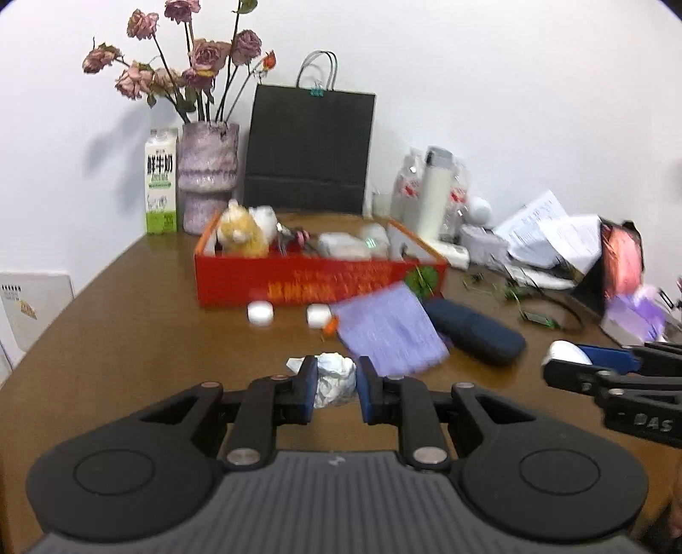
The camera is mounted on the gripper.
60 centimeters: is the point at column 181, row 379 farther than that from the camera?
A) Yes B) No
B) No
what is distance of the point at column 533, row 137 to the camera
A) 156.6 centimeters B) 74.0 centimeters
B) 74.0 centimeters
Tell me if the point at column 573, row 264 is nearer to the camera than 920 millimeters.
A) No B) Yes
B) Yes
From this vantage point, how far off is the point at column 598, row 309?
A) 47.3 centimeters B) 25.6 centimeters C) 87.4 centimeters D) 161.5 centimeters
A) 47.3 centimeters
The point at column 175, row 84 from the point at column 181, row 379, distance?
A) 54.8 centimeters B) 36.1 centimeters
A) 54.8 centimeters
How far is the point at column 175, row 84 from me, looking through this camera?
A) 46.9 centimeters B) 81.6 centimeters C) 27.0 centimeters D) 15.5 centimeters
A) 46.9 centimeters
